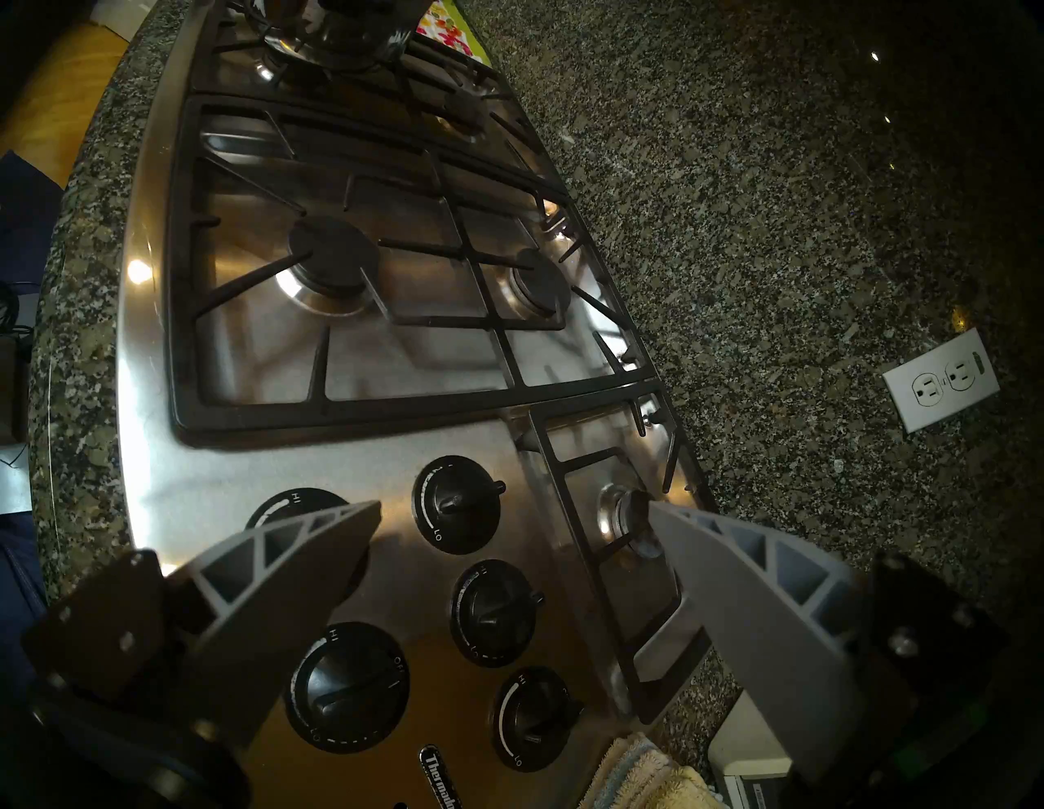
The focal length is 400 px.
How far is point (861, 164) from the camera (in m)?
0.341
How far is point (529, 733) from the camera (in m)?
0.219
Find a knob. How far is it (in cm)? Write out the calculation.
Pixel: (486, 610)
Edges: (479, 665), (505, 562)
Apparent span = √((505 - 479)² + (665 - 562)²) = 106 px
Real span ≈ 6.7 cm
Depth = focal length · real span / apparent span = 400 · 6.7 / 106 = 25.3 cm
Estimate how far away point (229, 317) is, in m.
0.245
